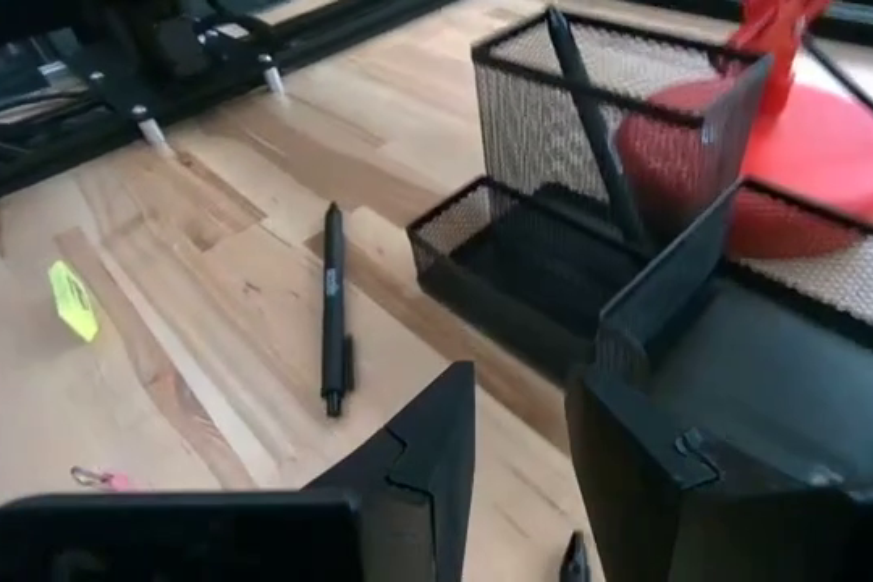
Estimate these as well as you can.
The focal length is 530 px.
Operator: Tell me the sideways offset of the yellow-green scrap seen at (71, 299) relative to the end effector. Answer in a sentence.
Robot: To be in line with the yellow-green scrap seen at (71, 299), the fingertips should slide 0.211 m to the left.
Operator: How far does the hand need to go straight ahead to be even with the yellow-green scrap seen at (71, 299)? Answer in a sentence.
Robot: In the pointing direction, the distance still to close between the jaws and the yellow-green scrap seen at (71, 299) is 0.144 m.
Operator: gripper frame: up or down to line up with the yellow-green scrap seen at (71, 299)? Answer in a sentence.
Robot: To aim directly at the yellow-green scrap seen at (71, 299), the end effector must shift, in its own frame, down.
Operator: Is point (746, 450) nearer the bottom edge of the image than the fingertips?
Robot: Yes.
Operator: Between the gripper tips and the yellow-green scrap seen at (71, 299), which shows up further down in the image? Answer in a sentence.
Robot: In the image, the gripper tips appear further down.
